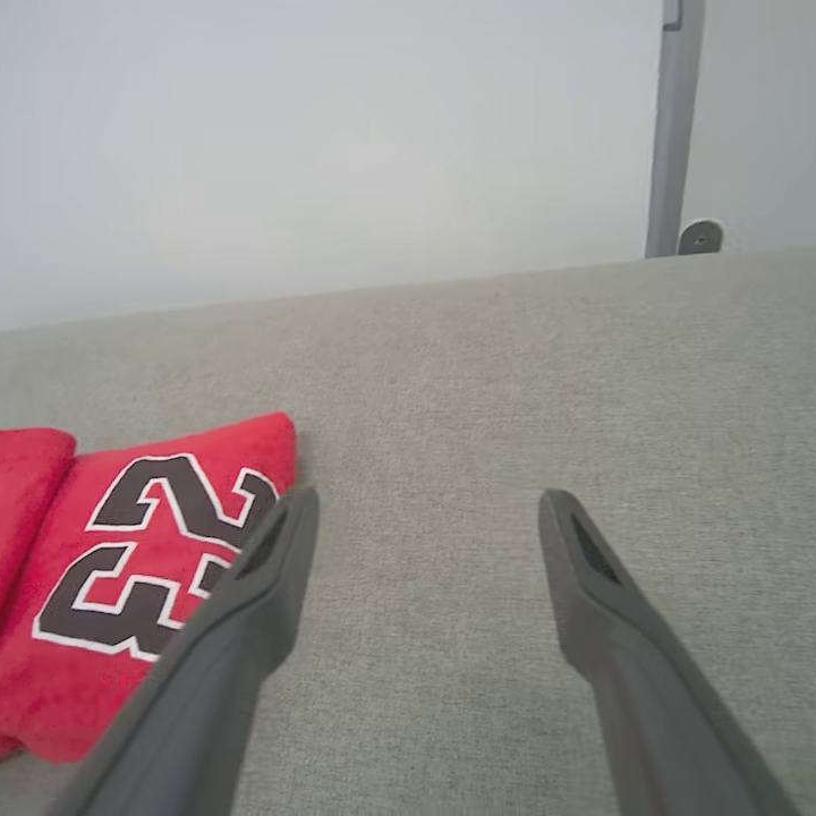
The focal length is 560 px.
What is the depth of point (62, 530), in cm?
23.7
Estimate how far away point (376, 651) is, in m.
0.23
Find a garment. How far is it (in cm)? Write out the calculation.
Pixel: (45, 553)
Edge pixels: (39, 428), (58, 761)
Size in the image = sqrt((58 - 39)^2 + (761 - 428)^2) = 334 px
Actual size ≈ 14.7 cm
Distance = focal length * actual size / size in the image = 560 * 14.7 / 334 = 24.6 cm
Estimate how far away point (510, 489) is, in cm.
26.7
